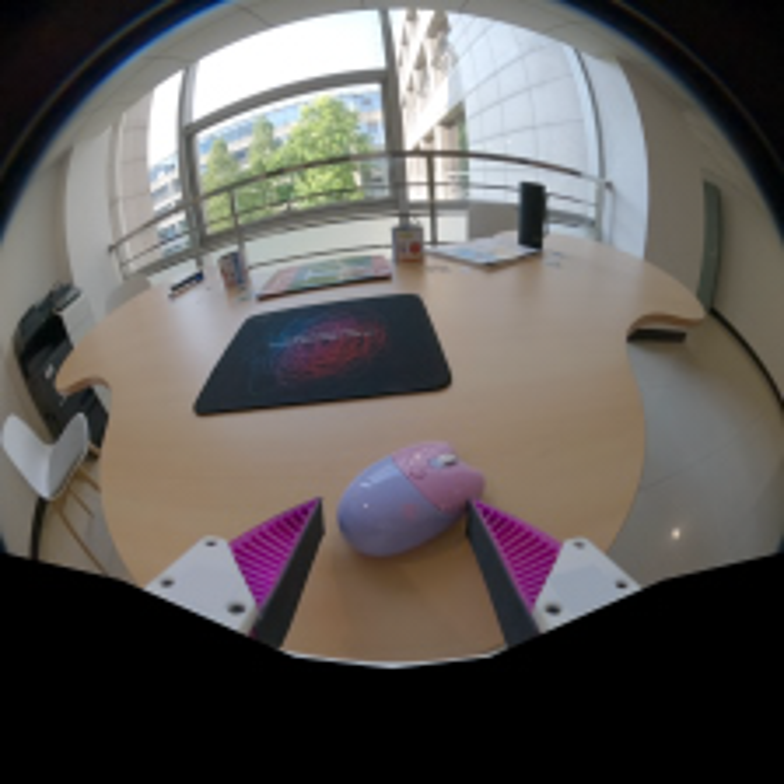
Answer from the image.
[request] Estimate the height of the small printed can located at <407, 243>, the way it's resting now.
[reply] 0.083 m.
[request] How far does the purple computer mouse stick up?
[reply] 0.037 m.
